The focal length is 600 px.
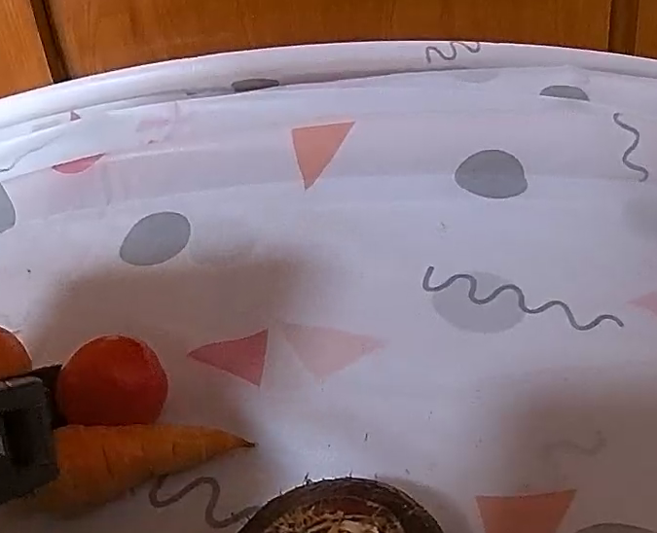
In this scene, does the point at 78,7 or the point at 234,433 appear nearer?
the point at 234,433

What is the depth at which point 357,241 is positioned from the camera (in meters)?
0.22

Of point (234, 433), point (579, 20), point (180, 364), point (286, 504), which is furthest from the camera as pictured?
point (579, 20)

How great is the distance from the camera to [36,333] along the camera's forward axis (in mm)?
195

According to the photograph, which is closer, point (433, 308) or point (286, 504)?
point (286, 504)

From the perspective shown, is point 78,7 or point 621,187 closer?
point 621,187

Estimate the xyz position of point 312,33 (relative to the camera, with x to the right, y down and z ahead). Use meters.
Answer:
(-0.010, -0.154, 0.371)

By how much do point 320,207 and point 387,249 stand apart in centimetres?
3.8

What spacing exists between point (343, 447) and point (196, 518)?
40 mm

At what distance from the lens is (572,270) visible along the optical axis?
7.78 inches

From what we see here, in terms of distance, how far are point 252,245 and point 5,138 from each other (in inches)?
10.12

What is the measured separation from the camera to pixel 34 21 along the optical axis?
36.6cm

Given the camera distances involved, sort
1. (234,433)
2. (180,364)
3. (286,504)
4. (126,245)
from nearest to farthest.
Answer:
(286,504), (234,433), (180,364), (126,245)

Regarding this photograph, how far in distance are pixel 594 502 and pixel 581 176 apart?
157 mm

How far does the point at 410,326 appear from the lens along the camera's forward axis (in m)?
0.18

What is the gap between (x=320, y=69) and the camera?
358 millimetres

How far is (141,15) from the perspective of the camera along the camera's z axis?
0.37 meters

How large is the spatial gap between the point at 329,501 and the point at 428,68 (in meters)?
0.30

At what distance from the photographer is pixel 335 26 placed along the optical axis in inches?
14.48

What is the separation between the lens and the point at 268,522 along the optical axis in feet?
0.34

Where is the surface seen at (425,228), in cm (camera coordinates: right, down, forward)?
(3.6, -1.5, 22.2)

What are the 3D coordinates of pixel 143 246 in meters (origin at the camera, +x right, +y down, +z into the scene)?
(-0.073, -0.010, 0.232)

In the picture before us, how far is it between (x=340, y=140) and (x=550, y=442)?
0.15m
